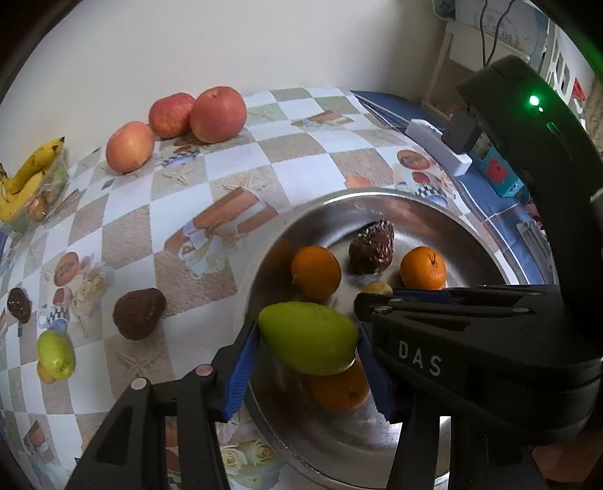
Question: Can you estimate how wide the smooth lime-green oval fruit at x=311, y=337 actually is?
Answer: ~4.6 centimeters

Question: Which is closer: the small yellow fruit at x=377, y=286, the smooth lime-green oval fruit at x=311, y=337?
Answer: the smooth lime-green oval fruit

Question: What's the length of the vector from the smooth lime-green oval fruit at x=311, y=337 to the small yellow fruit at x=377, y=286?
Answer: ~7.7 centimeters

